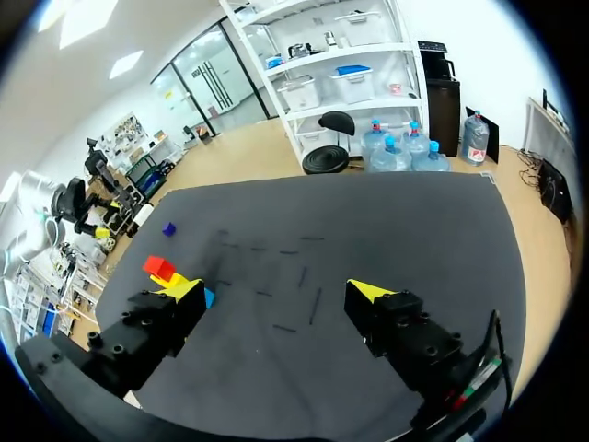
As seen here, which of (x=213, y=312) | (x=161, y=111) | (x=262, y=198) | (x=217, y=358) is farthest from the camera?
(x=161, y=111)

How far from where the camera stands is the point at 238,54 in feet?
8.00

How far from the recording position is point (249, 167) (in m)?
2.33

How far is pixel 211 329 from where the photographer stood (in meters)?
0.28

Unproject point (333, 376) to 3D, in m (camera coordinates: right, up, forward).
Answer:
(0.066, -0.205, 0.175)

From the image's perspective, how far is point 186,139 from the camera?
13.767 feet

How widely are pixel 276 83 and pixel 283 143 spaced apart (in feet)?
3.59

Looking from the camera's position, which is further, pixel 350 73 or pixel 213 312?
pixel 350 73

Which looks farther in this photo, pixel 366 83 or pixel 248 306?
pixel 366 83

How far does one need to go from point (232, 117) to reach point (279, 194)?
3.83 m

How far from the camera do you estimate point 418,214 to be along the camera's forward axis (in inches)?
11.04

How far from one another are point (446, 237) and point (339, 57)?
167.7 cm

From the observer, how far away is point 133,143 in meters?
2.97

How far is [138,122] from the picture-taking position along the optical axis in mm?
2981

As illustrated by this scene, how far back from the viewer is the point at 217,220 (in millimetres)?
488

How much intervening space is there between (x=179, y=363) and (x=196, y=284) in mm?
321

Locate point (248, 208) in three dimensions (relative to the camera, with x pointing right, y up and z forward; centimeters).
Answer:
(-7.8, 1.4, 47.0)

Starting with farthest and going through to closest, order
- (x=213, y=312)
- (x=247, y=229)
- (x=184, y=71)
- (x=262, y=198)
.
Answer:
1. (x=184, y=71)
2. (x=262, y=198)
3. (x=247, y=229)
4. (x=213, y=312)

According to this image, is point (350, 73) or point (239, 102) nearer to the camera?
point (350, 73)

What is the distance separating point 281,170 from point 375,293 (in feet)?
6.53

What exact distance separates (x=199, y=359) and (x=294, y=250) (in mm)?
266

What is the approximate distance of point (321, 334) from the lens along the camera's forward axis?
22.2cm

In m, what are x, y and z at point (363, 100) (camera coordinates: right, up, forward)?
(0.584, 0.800, 1.115)
